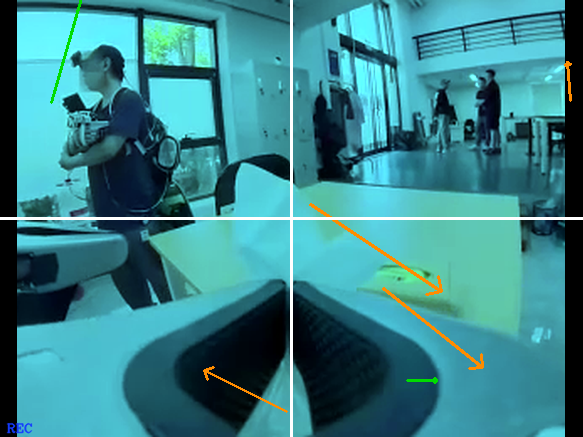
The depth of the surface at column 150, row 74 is 7 ft.
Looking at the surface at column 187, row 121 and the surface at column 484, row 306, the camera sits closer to the surface at column 484, row 306.
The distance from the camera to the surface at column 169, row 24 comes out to 7 ft.
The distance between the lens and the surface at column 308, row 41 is 10 ft.
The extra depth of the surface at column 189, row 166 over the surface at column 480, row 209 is 6 ft.
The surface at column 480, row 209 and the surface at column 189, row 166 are 9 ft apart.
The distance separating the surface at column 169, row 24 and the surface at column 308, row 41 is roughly 7 ft.
